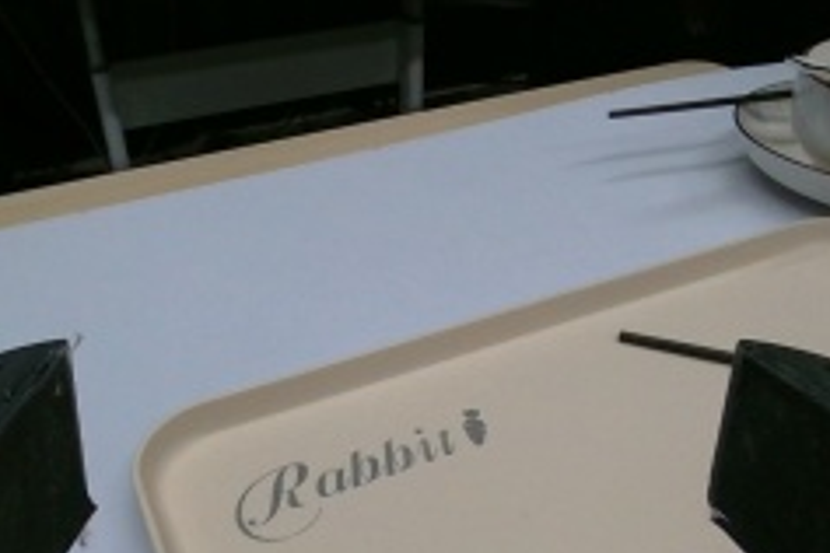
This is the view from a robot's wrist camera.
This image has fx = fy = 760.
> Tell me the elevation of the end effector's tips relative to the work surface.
5.0 inches
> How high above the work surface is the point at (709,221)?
0.0 inches
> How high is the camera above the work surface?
7.8 inches
